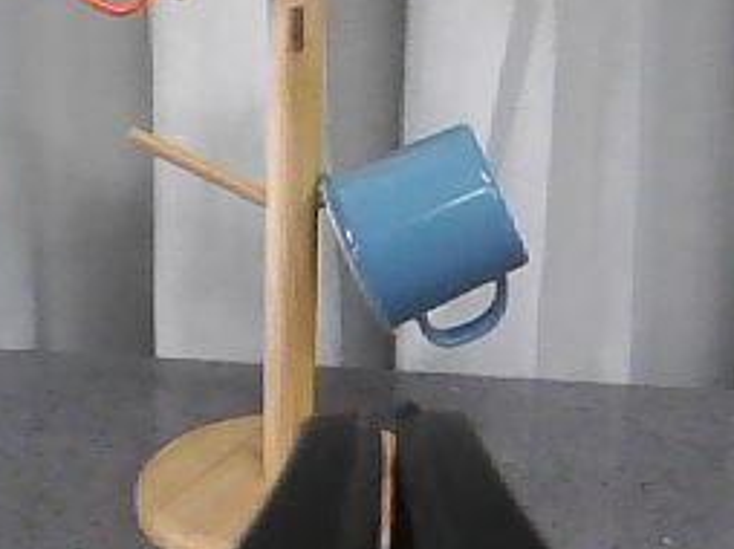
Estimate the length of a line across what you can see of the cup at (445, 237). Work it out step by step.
True span ≈ 6.8 cm
Edge pixels: (354, 277), (508, 211)
Span in the image = √((508 − 354)² + (277 − 211)²) = 168 px
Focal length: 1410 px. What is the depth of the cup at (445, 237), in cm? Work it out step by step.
Distance = focal length × true span ÷ span in the image = 1410 × 6.8 ÷ 168 = 57.1 cm
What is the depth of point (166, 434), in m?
0.683
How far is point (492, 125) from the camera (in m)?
0.715
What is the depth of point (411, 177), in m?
0.571
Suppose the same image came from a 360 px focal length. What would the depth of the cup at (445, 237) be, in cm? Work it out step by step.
Distance = focal length × true span ÷ span in the image = 360 × 6.8 ÷ 168 = 14.6 cm
